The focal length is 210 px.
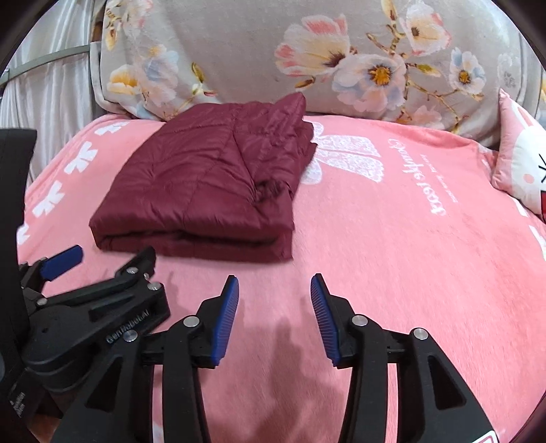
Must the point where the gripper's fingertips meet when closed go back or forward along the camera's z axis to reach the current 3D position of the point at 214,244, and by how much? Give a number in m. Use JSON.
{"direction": "forward", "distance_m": 0.048}

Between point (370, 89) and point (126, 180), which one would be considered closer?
point (126, 180)

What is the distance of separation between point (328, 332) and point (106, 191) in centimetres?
42.8

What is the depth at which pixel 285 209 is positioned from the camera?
158 mm

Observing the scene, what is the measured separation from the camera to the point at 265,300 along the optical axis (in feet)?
0.53

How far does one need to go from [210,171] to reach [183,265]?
0.09m

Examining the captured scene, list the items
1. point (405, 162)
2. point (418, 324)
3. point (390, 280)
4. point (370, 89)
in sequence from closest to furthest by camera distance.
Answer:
point (418, 324) < point (390, 280) < point (405, 162) < point (370, 89)

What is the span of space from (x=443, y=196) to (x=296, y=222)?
0.881 feet

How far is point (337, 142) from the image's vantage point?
39.9 centimetres

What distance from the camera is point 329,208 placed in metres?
0.25

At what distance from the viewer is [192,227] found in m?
0.16

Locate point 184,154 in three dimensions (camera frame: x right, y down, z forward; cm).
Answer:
(-9.9, -8.1, 20.7)

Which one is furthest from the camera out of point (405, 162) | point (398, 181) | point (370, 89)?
point (370, 89)

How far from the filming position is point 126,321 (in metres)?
0.08

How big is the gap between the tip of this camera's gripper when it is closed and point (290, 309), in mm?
39

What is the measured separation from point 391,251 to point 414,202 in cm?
12.1

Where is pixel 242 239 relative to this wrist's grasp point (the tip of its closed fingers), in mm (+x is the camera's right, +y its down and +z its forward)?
(-28, -27, 47)

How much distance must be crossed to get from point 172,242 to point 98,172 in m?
0.40

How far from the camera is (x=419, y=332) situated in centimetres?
6.4

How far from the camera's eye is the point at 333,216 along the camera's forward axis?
23.7 centimetres

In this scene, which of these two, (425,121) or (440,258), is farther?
(425,121)

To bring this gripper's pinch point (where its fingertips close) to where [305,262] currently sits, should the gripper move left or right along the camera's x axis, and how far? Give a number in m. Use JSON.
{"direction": "right", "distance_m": 0.027}

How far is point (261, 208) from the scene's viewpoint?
160 millimetres

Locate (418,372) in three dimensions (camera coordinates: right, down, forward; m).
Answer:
(0.049, 0.049, 0.046)

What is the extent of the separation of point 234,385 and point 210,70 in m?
0.61

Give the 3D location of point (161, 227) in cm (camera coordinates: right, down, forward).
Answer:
(-9.7, -0.1, 16.5)
